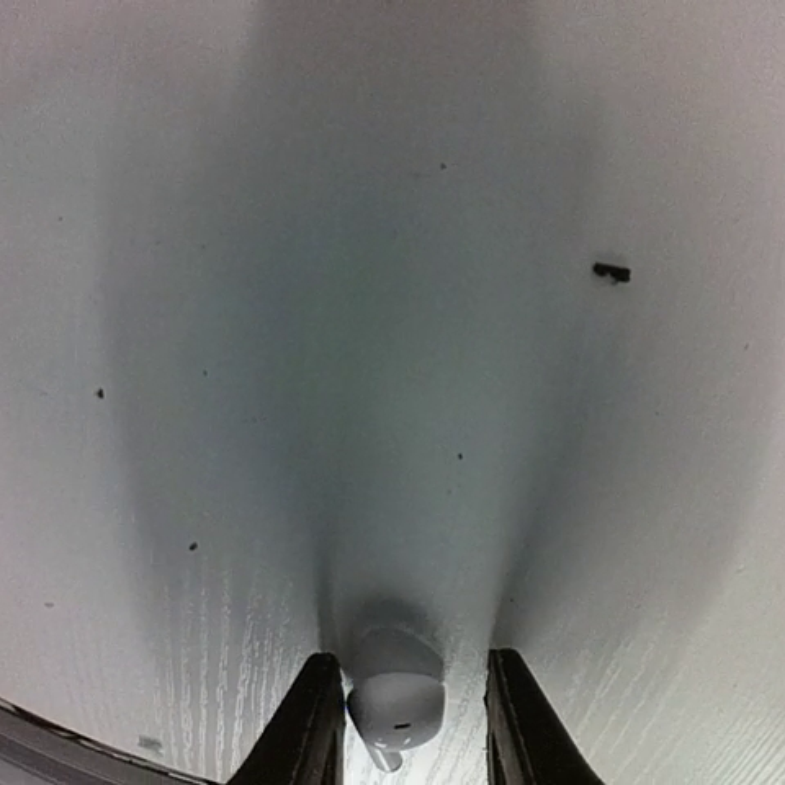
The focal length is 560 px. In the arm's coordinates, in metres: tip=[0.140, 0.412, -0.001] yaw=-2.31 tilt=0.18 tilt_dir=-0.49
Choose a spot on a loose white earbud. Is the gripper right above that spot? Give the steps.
Loose white earbud: at (394, 705)
Where the gripper would land: (416, 680)
Gap right in the picture ≈ -0.003 m
Gap up in the picture ≈ 0.001 m
Picture right, in the arm's axes = (cos(yaw), sin(yaw)) = (cos(-2.31), sin(-2.31)) = (-0.674, -0.739)
Picture up, in the arm's axes = (-sin(yaw), cos(yaw)) = (0.739, -0.674)
Move = gap right * picture right + gap up * picture up = -0.003 * (-0.674, -0.739) + 0.001 * (0.739, -0.674) = (0.003, 0.002) m
New position = tip + move = (0.140, 0.412) + (0.003, 0.002) = (0.143, 0.414) m
Distance to move = sqrt(0.003^2 + 0.002^2) = 0.004 m
Lined up (within 0.02 m)? 0.004 < 0.02, so yes
